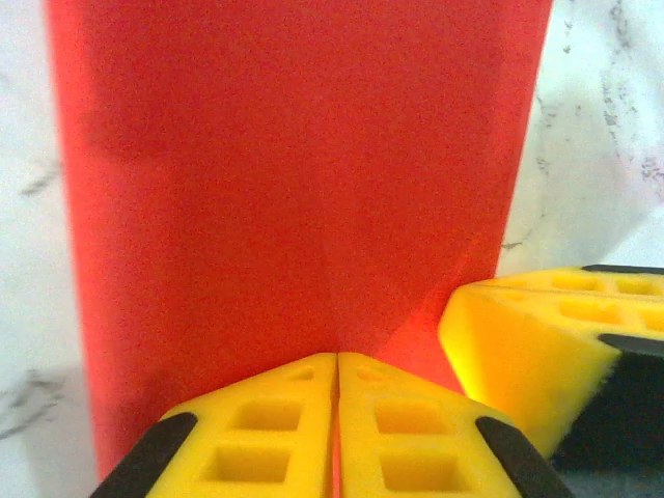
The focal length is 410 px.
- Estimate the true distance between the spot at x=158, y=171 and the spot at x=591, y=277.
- 10.0 cm
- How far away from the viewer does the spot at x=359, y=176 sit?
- 8.0 cm
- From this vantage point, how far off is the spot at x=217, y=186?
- 6.8 cm
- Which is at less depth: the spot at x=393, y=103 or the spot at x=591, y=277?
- the spot at x=393, y=103
